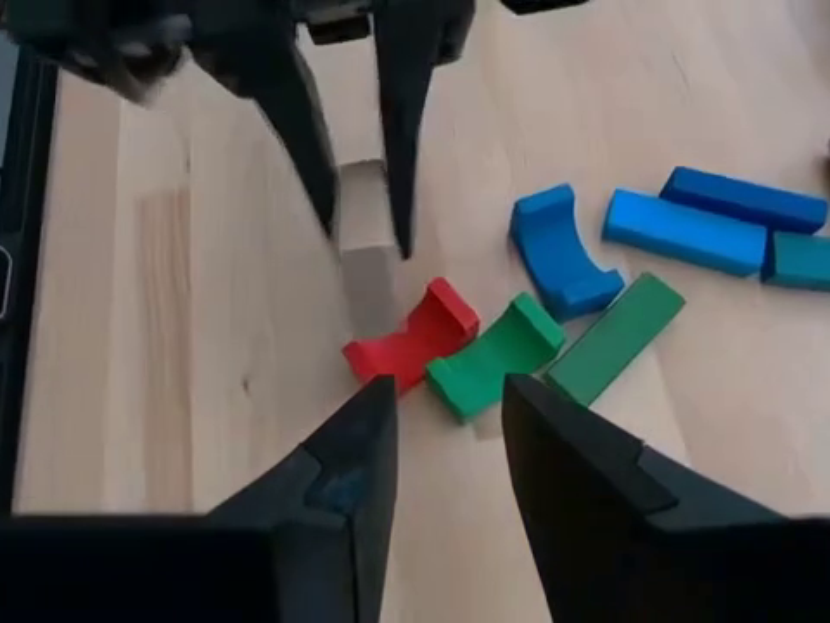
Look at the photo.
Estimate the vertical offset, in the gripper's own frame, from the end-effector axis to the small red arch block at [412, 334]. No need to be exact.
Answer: 6 centimeters down
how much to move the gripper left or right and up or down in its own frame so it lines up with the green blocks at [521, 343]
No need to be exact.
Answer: 5 centimeters right; 5 centimeters down
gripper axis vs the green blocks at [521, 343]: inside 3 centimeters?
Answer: No
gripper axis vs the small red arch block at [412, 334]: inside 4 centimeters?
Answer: No
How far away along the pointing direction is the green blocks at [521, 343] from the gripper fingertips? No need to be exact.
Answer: 15 centimeters
